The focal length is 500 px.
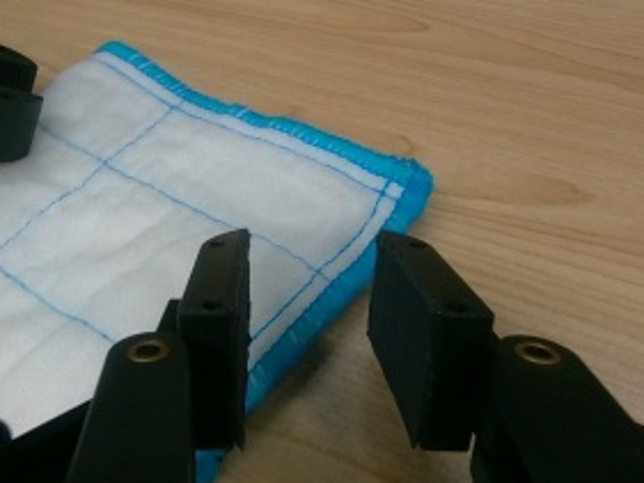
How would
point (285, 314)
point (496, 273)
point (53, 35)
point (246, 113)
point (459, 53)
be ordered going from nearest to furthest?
point (285, 314), point (496, 273), point (246, 113), point (459, 53), point (53, 35)

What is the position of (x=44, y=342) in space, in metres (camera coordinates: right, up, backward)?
(-0.061, -0.022, -0.103)

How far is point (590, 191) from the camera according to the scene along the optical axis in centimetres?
15.3

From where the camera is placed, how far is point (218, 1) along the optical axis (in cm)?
21.9

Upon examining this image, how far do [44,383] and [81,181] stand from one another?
75 mm

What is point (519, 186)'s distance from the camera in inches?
6.09

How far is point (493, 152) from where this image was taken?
163mm

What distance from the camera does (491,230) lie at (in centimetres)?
14.6

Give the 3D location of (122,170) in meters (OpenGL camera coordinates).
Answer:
(-0.063, 0.023, -0.152)

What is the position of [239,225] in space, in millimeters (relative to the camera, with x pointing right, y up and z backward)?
(-22, 4, -132)

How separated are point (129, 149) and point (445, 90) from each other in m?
0.109

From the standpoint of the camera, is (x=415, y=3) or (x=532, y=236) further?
(x=415, y=3)

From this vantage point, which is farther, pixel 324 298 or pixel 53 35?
pixel 53 35

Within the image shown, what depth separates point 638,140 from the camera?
16.3 centimetres

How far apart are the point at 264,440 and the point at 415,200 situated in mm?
72

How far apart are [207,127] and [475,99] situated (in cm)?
9.1

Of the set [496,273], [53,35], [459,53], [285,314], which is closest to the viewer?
[285,314]

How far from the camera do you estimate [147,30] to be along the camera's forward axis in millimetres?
210

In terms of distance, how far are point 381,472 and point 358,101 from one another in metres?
0.120

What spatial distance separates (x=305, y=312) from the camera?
0.118 metres

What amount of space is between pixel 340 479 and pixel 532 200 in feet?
0.312

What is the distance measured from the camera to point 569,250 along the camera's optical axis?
0.142m

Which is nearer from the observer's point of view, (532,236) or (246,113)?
(532,236)
